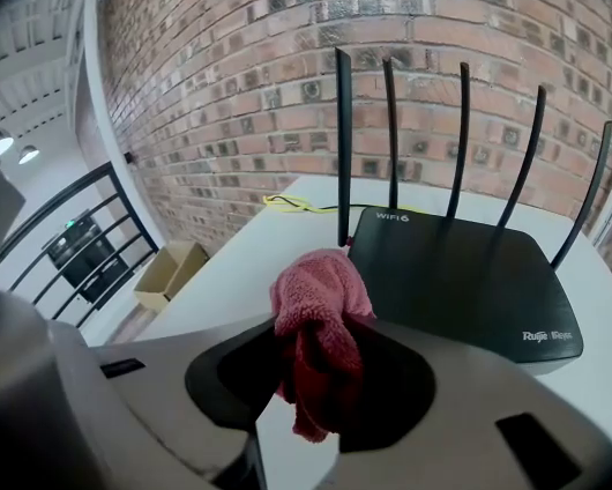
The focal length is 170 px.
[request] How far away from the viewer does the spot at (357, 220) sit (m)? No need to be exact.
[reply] ~0.28 meters
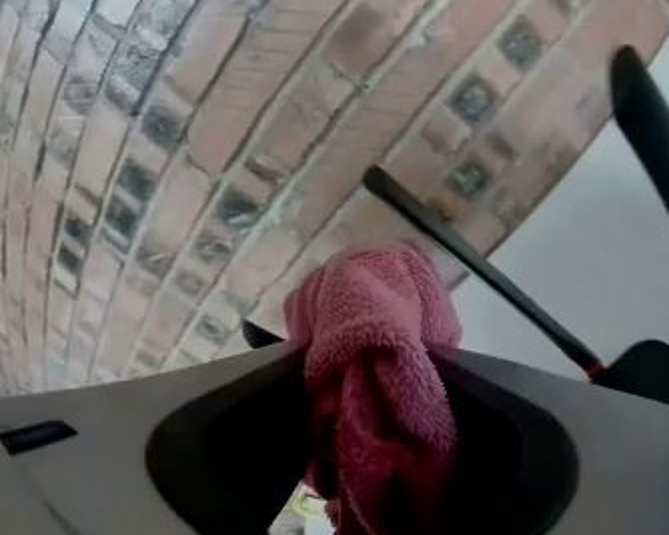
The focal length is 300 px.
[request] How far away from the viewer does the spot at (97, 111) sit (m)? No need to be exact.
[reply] ~0.28 meters
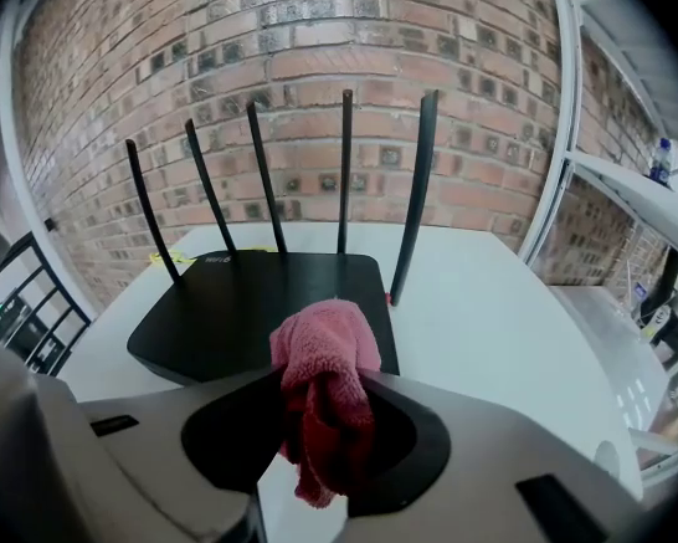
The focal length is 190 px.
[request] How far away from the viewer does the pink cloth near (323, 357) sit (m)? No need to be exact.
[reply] ~0.08 meters
